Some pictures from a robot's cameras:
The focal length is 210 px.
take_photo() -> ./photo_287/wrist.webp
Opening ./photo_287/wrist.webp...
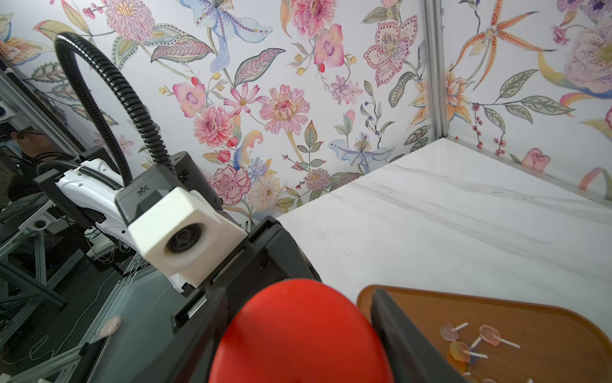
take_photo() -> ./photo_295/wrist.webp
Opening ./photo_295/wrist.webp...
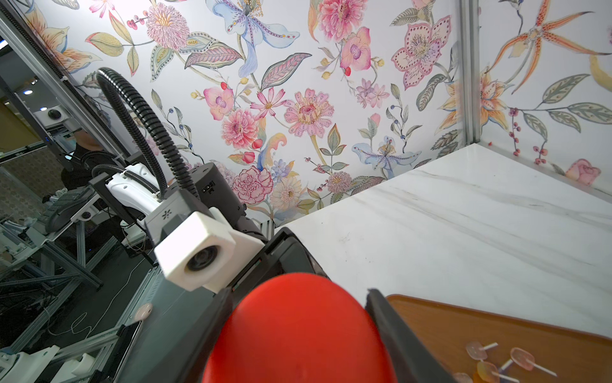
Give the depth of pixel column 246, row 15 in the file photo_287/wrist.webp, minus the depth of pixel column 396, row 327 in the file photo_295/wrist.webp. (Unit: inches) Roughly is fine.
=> 19
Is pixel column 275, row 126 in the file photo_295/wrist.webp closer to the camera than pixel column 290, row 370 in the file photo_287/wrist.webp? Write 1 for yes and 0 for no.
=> 0
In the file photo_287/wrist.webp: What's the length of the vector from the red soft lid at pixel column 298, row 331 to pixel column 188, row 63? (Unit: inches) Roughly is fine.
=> 26
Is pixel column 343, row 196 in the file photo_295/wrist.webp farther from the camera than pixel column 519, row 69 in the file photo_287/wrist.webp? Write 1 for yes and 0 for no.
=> 1
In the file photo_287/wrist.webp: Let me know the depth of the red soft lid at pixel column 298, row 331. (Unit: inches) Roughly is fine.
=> 3
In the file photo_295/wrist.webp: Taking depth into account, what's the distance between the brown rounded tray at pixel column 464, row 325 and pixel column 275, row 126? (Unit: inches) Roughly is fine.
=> 24
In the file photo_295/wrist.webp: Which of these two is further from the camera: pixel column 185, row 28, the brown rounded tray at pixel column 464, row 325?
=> pixel column 185, row 28
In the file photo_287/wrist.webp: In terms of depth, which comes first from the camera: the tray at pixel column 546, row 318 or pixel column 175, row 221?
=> pixel column 175, row 221
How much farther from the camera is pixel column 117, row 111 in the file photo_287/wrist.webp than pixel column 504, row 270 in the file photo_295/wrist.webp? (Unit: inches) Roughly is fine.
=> 8
